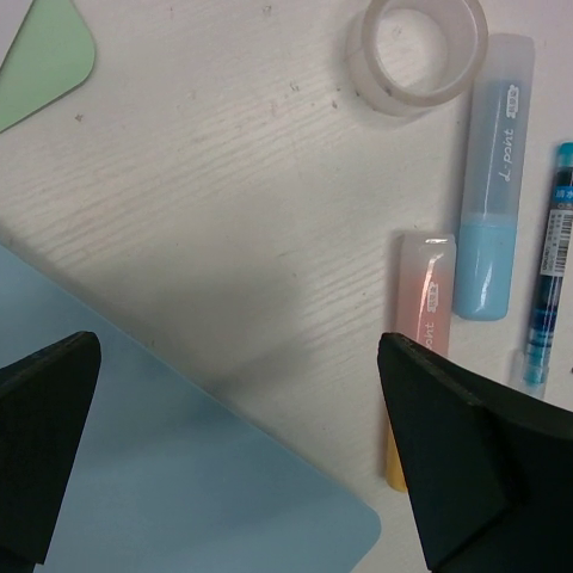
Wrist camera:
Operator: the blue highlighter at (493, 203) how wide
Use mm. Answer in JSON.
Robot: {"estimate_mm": 22}
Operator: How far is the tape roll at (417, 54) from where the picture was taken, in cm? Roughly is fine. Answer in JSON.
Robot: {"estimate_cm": 19}
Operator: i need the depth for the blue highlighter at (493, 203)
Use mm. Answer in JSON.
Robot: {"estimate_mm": 192}
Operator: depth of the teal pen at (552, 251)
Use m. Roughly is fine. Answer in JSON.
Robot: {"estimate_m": 0.21}
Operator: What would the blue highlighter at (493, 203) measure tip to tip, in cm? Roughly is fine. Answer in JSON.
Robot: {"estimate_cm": 12}
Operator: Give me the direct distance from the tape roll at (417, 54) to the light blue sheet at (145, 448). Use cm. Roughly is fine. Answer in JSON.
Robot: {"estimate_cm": 20}
